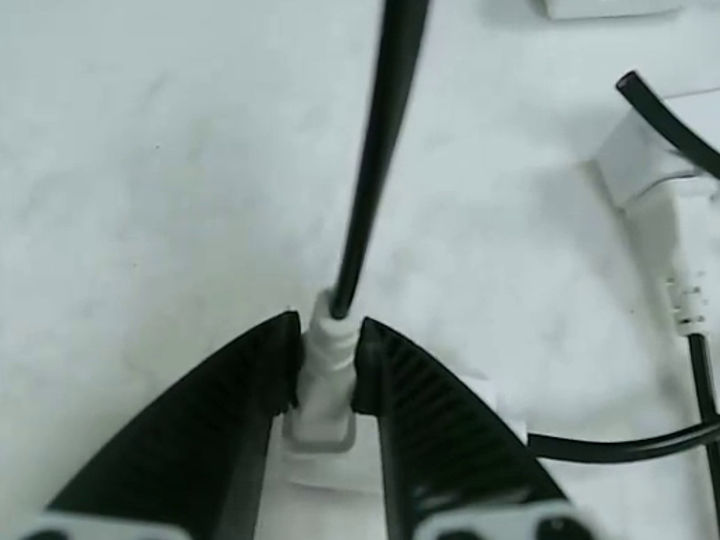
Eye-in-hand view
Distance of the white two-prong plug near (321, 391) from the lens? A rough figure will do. Somewhere near 13 centimeters.
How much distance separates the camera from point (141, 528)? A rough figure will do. That's 8 centimeters.
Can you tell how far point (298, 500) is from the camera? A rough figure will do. Point (298, 500) sits about 16 centimeters away.
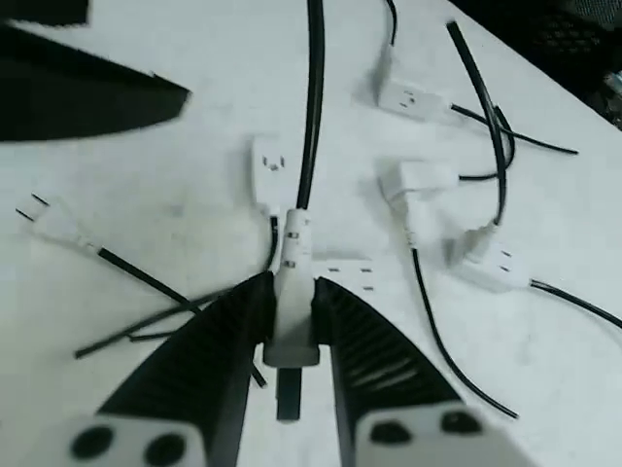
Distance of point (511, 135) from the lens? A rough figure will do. Somewhere near 39 centimeters.
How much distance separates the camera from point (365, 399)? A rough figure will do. That's 9 centimeters.
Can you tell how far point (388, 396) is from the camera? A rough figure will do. Point (388, 396) sits about 9 centimeters away.
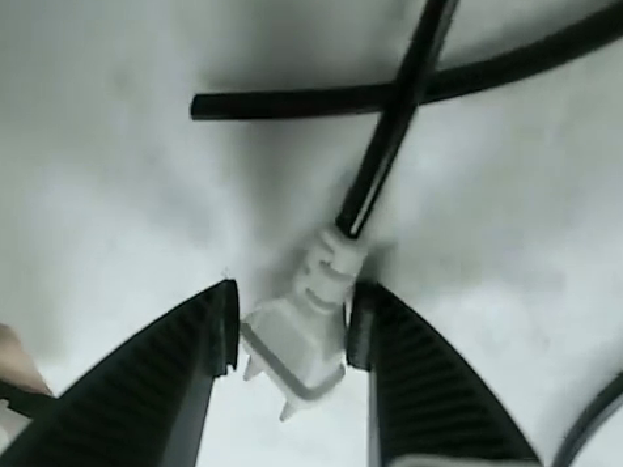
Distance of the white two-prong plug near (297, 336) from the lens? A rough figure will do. Somewhere near 13 centimeters.
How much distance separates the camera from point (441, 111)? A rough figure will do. That's 10 centimeters.
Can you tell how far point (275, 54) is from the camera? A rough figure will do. Point (275, 54) sits about 10 centimeters away.
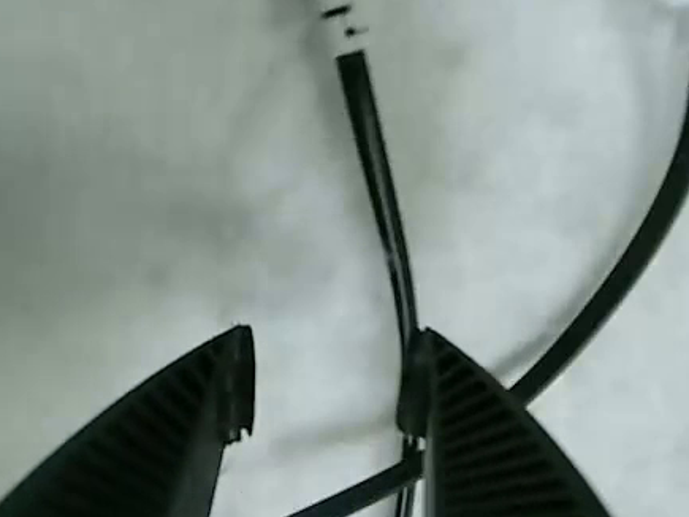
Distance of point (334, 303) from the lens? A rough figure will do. Somewhere near 15 centimeters.
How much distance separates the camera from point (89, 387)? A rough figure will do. That's 14 centimeters.
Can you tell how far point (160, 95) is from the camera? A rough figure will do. Point (160, 95) sits about 13 centimeters away.
